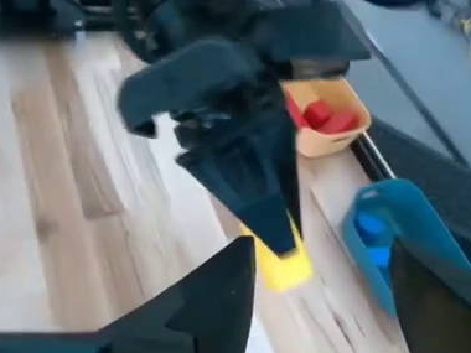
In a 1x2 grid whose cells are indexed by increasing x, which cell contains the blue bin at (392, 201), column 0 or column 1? Column 1.
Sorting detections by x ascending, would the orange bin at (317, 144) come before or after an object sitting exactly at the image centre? After.
